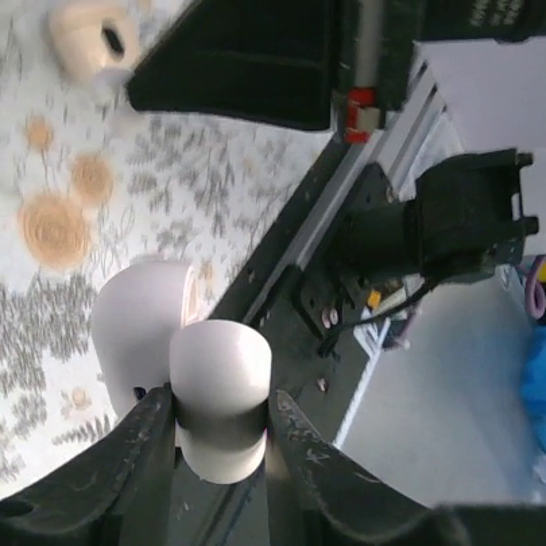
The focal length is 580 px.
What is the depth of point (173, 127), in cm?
38.8
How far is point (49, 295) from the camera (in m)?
0.310
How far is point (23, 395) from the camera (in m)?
0.293
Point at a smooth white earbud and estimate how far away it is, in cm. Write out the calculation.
Location: (221, 353)
Edge pixels: (177, 401), (264, 401)
Size in the image = 264 − 177 = 87 px
Actual size ≈ 2.0 cm
Distance from the camera = focal length × actual size ÷ size in the image = 580 × 2.0 ÷ 87 = 13.3 cm
